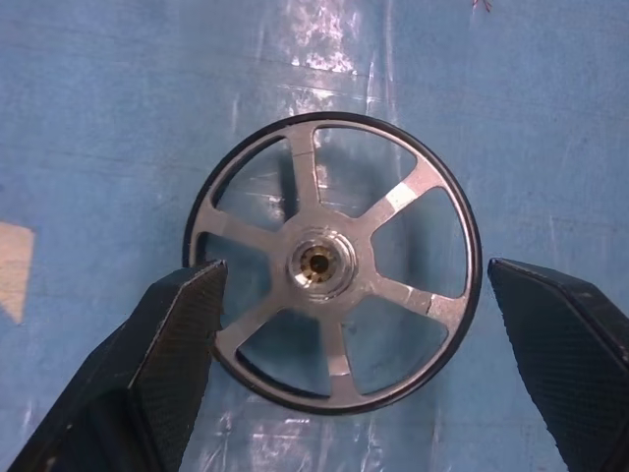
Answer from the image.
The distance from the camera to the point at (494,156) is 152 millimeters.
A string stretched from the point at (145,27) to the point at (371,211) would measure 105 millimeters.
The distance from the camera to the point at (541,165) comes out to 154 millimeters.
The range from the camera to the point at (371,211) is 109 millimeters.
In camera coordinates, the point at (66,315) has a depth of 133 millimeters.
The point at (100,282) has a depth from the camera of 134 millimeters.
